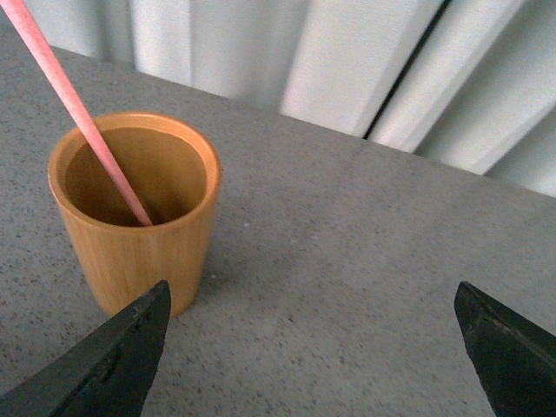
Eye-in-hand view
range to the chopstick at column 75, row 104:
16.9 centimetres
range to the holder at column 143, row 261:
17.1 centimetres
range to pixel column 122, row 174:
19.6 centimetres
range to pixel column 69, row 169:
17.3 centimetres
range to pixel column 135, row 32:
41.0 centimetres
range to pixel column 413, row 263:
34.8 centimetres
